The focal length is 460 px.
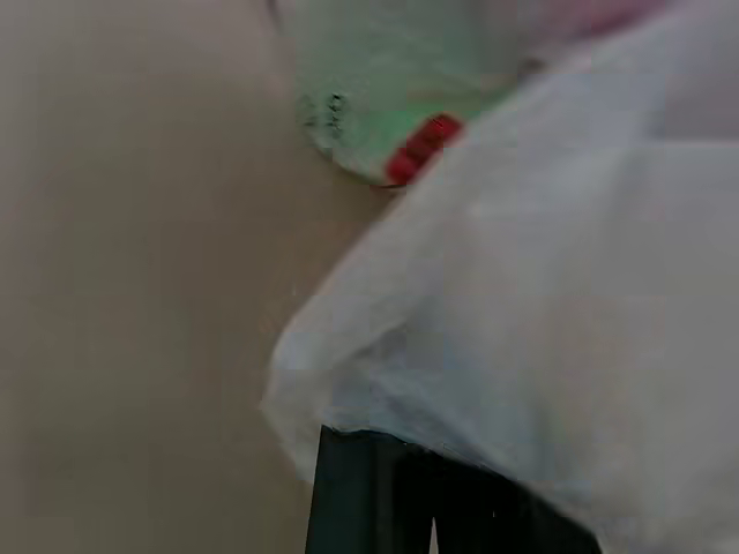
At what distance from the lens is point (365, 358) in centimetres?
6.7

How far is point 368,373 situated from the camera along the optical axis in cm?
6.6

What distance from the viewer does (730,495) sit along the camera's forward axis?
0.079 m

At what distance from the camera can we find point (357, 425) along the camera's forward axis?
0.063 meters

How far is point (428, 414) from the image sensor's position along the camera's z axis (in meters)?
0.064
